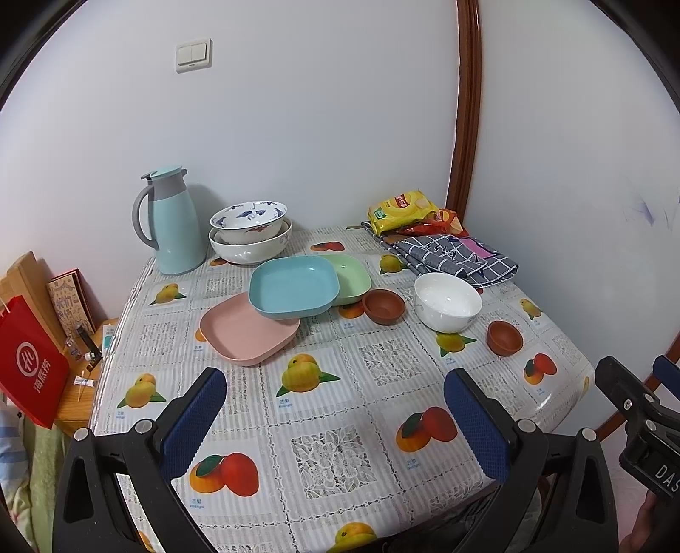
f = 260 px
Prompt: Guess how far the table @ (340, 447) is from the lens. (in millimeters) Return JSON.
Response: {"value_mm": 261}

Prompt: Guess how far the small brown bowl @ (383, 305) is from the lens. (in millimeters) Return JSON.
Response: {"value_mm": 449}

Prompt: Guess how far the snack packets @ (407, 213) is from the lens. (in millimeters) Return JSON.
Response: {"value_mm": 637}

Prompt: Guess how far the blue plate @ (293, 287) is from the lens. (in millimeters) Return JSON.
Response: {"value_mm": 441}

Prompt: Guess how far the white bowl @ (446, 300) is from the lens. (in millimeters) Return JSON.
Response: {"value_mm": 447}

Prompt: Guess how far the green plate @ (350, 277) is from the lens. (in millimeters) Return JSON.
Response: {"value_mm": 531}

